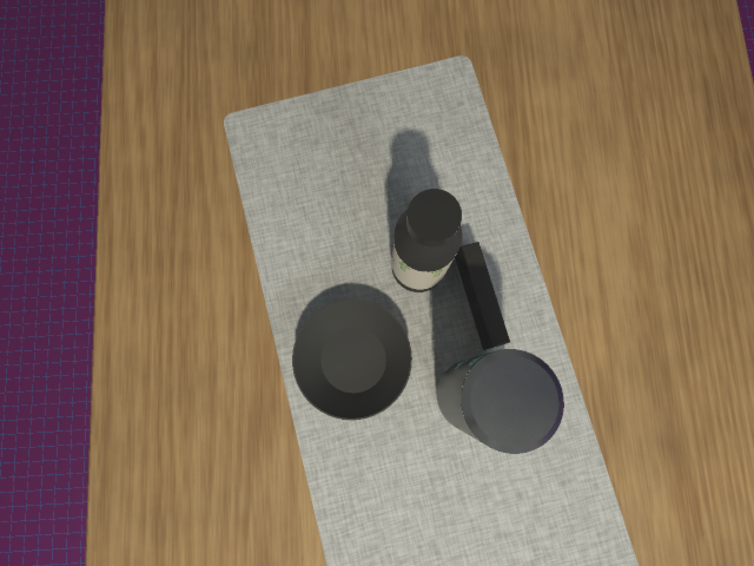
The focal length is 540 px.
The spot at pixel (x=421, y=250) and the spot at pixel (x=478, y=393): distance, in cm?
9 centimeters

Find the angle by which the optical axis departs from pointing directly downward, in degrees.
11°

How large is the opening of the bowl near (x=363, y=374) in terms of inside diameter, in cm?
8 centimeters

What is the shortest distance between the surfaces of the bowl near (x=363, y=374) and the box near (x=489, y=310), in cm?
5 centimeters

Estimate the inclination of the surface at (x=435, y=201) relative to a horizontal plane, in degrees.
0°

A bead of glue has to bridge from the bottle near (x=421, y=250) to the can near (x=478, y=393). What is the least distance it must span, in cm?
6 centimeters

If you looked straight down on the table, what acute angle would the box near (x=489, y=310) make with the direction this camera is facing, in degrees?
13°

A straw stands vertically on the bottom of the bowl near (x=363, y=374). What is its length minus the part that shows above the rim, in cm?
2 centimeters

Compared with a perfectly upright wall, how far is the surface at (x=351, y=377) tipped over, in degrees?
90°

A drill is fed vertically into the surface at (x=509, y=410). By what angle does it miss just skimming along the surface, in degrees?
90°

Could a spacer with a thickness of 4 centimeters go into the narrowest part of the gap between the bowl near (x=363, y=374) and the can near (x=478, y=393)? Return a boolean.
False

